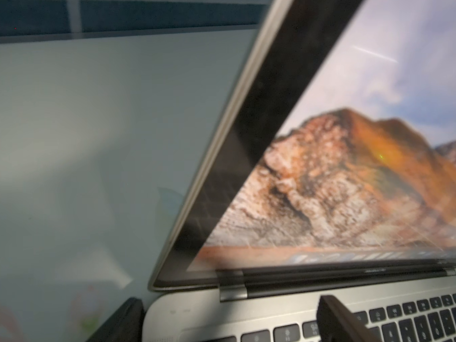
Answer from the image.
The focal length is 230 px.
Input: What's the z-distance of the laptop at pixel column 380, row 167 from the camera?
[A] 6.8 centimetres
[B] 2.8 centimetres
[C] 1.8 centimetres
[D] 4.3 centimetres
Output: [A] 6.8 centimetres
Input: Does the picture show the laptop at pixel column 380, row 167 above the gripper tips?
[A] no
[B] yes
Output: [B] yes
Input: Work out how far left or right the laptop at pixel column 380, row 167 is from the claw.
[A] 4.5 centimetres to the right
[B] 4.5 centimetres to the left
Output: [A] 4.5 centimetres to the right
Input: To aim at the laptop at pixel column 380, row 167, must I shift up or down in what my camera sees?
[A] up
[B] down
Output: [A] up
